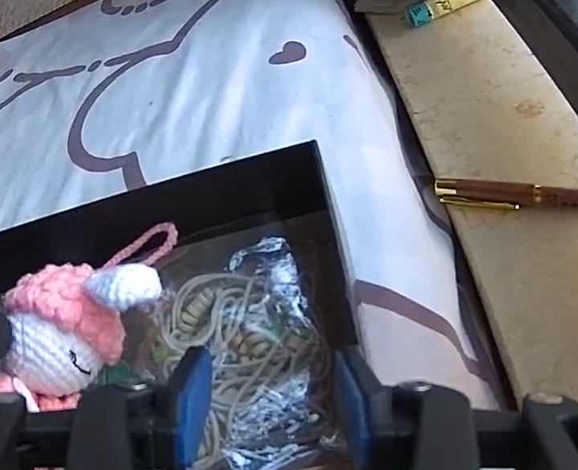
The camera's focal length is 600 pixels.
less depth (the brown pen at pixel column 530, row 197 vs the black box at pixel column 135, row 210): black box
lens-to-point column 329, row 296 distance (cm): 25
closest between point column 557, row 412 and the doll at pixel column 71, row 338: point column 557, row 412
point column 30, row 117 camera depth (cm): 44
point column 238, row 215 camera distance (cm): 27
